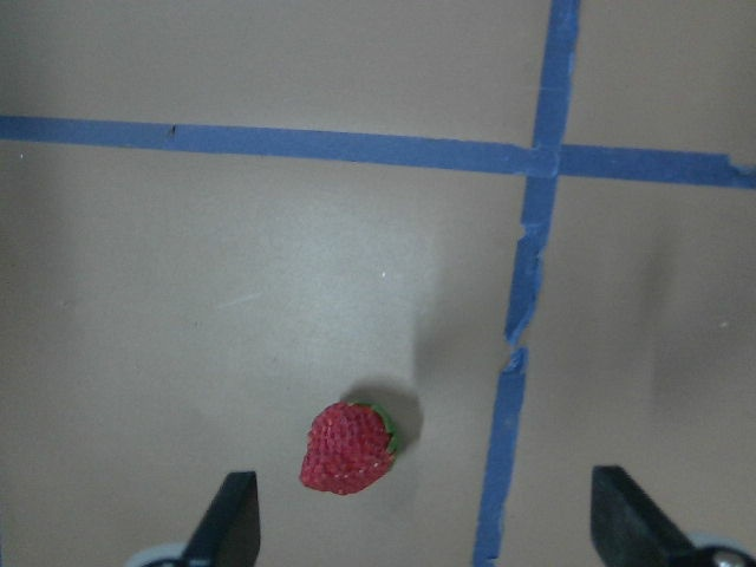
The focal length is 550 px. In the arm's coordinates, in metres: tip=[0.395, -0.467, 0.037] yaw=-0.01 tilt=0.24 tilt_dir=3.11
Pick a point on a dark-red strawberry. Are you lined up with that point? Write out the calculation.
Dark-red strawberry: at (350, 440)
Spot straight below the gripper: (442, 429)
Error right in the picture ≈ -0.028 m
Error up in the picture ≈ 0.004 m
Picture right, in the arm's axes = (cos(yaw), sin(yaw)) = (cos(-0.01), sin(-0.01)) = (1.000, -0.010)
Picture up, in the arm's axes = (-sin(yaw), cos(yaw)) = (0.010, 1.000)
Move = error right × picture right + error up × picture up = -0.028 × (1.000, -0.010) + 0.004 × (0.010, 1.000) = (-0.028, 0.004) m
Goal = tip + move = (0.395, -0.467) + (-0.028, 0.004) = (0.367, -0.463) m
Length of the move = √((-0.028)² + 0.004²) = 0.028 m
Lined up (within 0.02 m)? 0.028 ≥ 0.02, so no
